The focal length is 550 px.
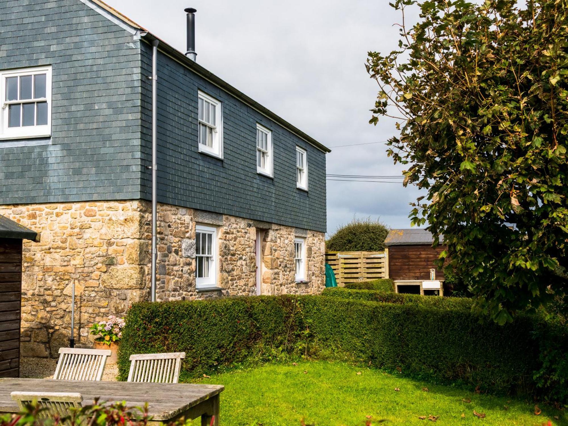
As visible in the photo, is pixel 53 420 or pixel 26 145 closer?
pixel 53 420

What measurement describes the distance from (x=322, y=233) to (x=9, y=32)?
496 inches

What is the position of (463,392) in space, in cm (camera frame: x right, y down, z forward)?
(266, 266, 819)

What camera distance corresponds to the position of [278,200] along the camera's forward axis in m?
16.8

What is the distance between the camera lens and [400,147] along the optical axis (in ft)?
23.4

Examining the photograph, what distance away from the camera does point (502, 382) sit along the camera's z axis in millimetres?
8016

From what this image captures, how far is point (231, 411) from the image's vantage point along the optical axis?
7004 millimetres

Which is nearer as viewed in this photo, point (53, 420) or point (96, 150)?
point (53, 420)

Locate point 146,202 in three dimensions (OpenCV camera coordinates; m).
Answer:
(-2.64, -0.20, 10.60)

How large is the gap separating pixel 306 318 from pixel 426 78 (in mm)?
5681

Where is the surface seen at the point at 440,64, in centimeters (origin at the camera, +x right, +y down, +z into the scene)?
(185, -175, 654)

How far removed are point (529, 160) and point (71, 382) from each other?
16.3 ft

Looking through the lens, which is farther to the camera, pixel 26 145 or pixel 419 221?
pixel 26 145

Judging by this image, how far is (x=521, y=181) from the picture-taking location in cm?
570

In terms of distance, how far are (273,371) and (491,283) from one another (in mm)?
4307

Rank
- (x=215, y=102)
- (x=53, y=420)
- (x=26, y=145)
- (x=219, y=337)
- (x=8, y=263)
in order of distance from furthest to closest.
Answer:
(x=215, y=102), (x=26, y=145), (x=219, y=337), (x=8, y=263), (x=53, y=420)

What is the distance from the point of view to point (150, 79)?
10.9 m

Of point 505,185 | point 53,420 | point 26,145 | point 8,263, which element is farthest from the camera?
point 26,145

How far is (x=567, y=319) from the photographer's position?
737 cm

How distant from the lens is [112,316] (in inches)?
402

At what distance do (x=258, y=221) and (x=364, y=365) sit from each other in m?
6.51

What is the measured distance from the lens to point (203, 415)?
4.75 m

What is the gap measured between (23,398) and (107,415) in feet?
5.39
